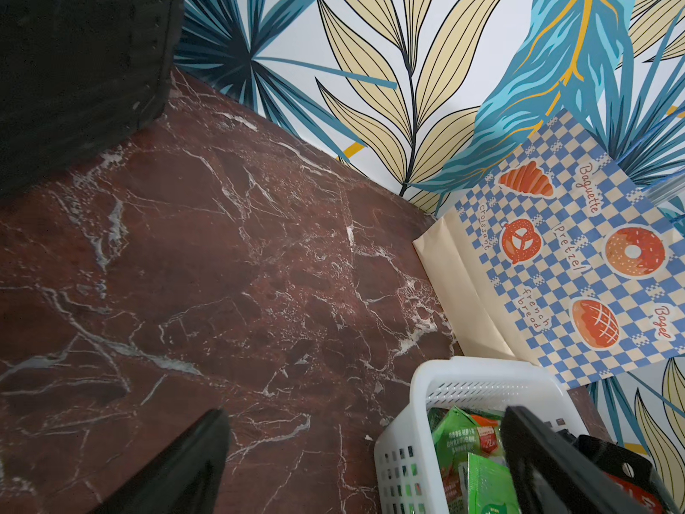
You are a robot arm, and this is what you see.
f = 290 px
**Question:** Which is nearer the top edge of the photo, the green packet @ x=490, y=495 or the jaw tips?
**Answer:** the jaw tips

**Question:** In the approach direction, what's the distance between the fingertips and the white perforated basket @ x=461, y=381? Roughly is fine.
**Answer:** 12 centimetres

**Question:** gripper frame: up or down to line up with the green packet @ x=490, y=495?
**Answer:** down

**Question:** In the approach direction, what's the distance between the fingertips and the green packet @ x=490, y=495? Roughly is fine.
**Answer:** 5 centimetres

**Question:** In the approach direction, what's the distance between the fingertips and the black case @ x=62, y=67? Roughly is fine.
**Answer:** 14 centimetres

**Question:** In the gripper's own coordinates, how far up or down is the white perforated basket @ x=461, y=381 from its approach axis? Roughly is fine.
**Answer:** 12 centimetres down

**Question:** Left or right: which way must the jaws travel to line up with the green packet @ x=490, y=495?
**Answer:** right

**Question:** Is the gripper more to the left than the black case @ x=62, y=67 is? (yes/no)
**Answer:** no

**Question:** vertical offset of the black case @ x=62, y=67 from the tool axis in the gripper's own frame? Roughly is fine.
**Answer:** 11 centimetres up

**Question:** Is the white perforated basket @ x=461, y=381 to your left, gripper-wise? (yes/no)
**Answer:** no

